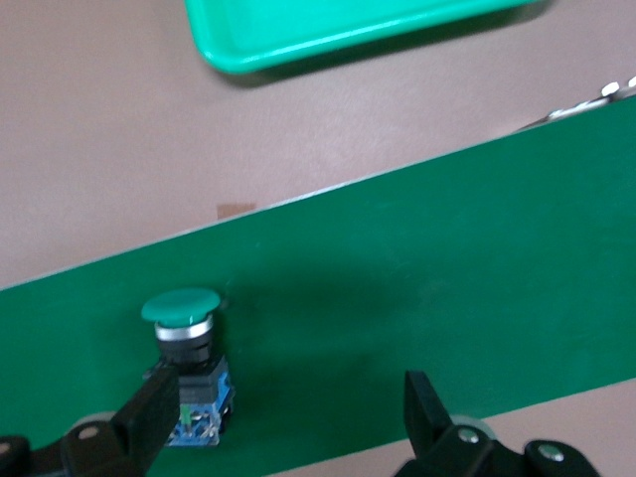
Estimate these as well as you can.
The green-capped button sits 0.194 meters from the camera.
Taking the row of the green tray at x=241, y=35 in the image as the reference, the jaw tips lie below it.
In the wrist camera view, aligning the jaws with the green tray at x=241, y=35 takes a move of 0.043 meters to the left and 0.191 meters up.
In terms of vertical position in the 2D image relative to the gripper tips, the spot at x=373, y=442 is further down.
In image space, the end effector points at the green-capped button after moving up.
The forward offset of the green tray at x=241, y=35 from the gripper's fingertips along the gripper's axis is 0.129 meters.
